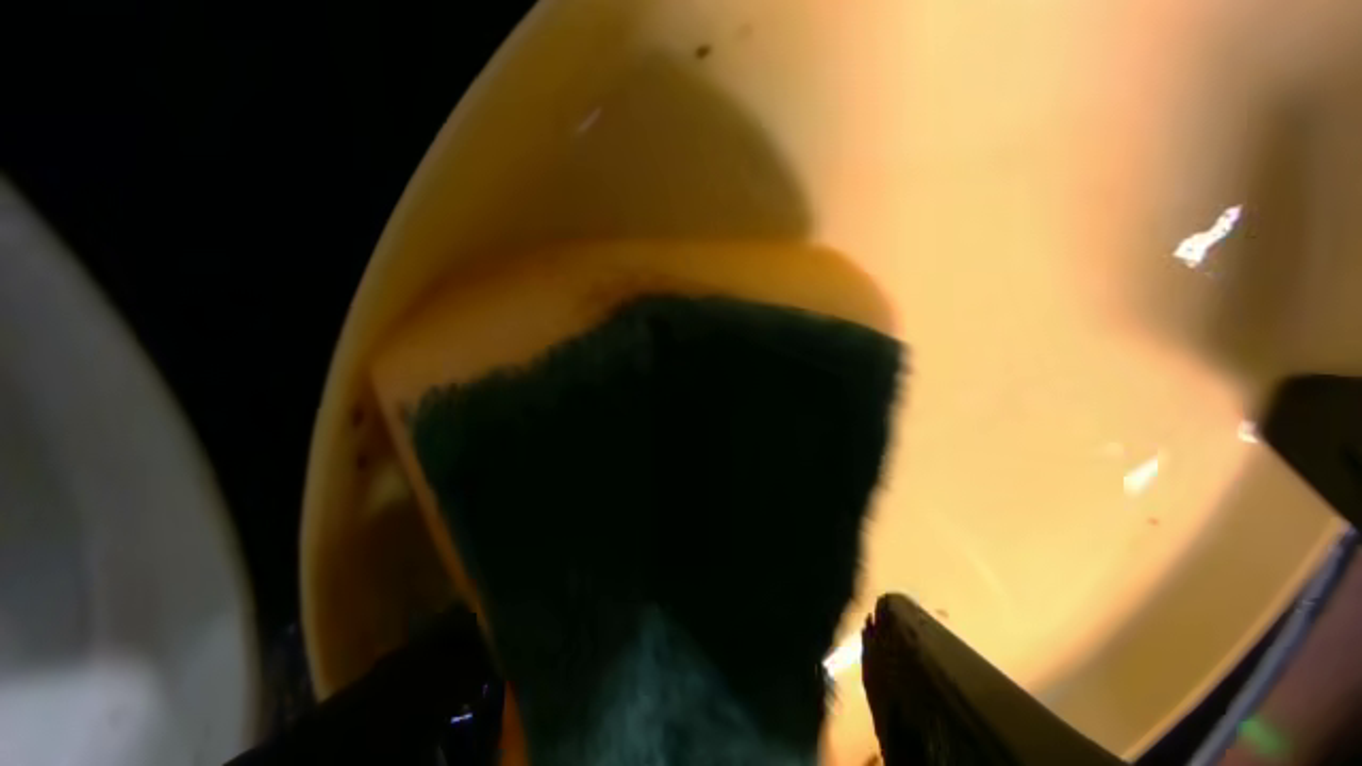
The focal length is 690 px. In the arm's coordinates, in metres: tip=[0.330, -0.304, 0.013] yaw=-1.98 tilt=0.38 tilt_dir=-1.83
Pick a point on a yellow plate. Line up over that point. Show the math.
Yellow plate: at (1022, 277)
Where the gripper would land: (647, 566)
Error right in the image ≈ 0.064 m
Error up in the image ≈ 0.042 m
Image right, in the arm's axes = (cos(yaw), sin(yaw)) = (cos(-1.98), sin(-1.98)) = (-0.398, -0.917)
Image up, in the arm's axes = (-sin(yaw), cos(yaw)) = (0.917, -0.398)
Move = error right × image right + error up × image up = 0.064 × (-0.398, -0.917) + 0.042 × (0.917, -0.398) = (0.013, -0.075) m
Goal = tip + move = (0.330, -0.304) + (0.013, -0.075) = (0.343, -0.379) m
Length of the move = √(0.013² + (-0.075)²) = 0.076 m
Lined up before the move (within 0.02 m)? 0.076 ≥ 0.02, so no
